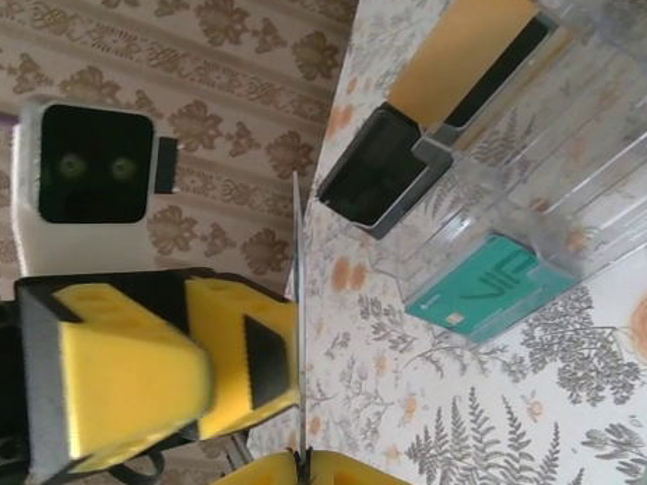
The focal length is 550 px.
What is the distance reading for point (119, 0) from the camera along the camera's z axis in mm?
671

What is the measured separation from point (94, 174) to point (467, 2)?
20.0 cm

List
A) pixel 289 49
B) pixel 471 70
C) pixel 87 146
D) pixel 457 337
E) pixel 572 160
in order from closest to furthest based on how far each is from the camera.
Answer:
1. pixel 87 146
2. pixel 471 70
3. pixel 572 160
4. pixel 457 337
5. pixel 289 49

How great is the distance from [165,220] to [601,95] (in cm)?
54.1

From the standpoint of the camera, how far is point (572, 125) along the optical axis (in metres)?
0.354

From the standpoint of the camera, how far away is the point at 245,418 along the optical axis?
165 mm

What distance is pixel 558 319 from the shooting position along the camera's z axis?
32.8 centimetres

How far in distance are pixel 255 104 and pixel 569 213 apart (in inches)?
20.00

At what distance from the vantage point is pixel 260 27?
2.439 ft

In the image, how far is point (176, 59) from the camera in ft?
2.314

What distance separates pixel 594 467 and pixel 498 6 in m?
0.240

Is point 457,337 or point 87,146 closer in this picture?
point 87,146

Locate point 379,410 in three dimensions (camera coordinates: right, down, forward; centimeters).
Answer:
(4.8, 14.6, 46.9)

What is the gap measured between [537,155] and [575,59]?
0.210ft

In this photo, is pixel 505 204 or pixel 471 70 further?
pixel 505 204

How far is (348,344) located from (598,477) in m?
0.288

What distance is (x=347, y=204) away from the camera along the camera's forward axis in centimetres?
37.9

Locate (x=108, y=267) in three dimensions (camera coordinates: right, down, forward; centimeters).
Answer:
(-8.1, 0.9, 20.0)

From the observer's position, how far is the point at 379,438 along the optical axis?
1.509ft

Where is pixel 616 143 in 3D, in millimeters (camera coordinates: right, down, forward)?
(167, -56, 321)

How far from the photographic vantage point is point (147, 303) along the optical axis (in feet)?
0.648

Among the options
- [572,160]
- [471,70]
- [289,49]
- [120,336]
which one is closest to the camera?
[120,336]
